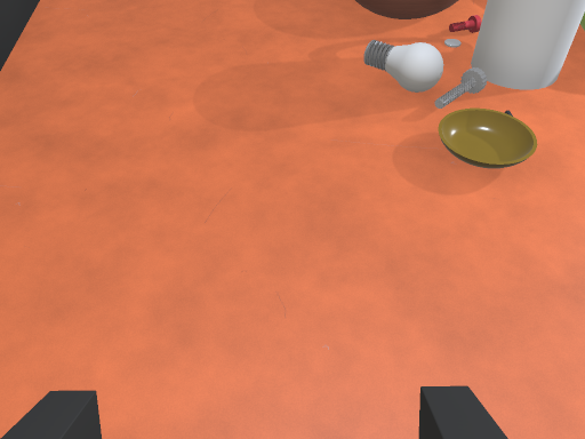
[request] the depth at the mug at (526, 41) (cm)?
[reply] about 46.6 centimeters
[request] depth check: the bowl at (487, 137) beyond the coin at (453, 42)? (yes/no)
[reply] no
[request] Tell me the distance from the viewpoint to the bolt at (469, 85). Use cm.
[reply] about 47.6 centimeters
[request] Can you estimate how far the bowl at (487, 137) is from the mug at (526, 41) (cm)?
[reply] about 11.1 centimeters
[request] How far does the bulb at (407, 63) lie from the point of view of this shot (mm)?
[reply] about 467 millimeters
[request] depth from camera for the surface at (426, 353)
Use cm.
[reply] about 29.2 centimeters
